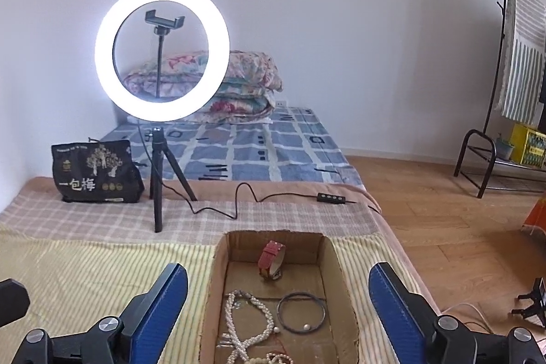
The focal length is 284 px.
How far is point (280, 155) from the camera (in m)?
0.955
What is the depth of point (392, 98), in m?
1.703
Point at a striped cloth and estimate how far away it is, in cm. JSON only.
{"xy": [67, 285], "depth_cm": 35.8}
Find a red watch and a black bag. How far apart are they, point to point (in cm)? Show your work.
Red watch: pixel (273, 260), depth ≈ 40.1 cm
Black bag: pixel (96, 173), depth ≈ 56.0 cm
Offset in the image plane ≈ 43.5 cm
Depth offset = 56.0 - 40.1 = 15.9 cm
Total distance = sqrt(offset in the image plane^2 + depth offset^2) = sqrt(43.5^2 + 15.9^2) = 46.3 cm
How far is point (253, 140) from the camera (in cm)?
106.9
